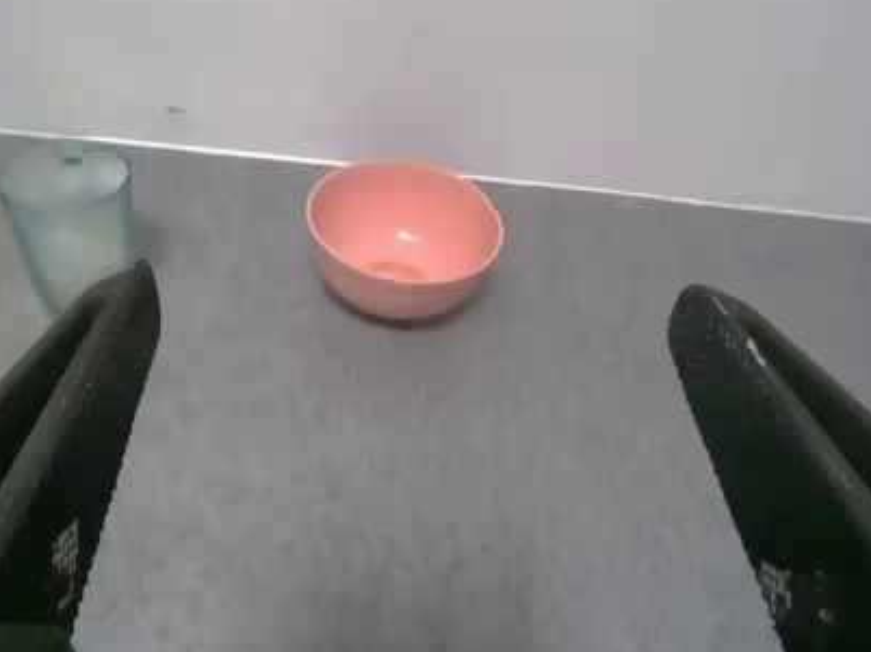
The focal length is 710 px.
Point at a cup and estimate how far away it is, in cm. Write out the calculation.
Position in the image: (66, 226)
Edge pixels: (17, 239), (130, 195)
Size in pixels = √((130 − 17)² + (239 − 195)²) = 121 px
Actual size ≈ 7.8 cm
Depth = focal length × actual size ÷ size in pixels = 710 × 7.8 ÷ 121 = 45.8 cm
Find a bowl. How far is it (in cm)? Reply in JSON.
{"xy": [404, 237], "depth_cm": 59.4}
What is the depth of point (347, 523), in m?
0.424
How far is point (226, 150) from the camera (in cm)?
69.2
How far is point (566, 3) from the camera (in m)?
0.587
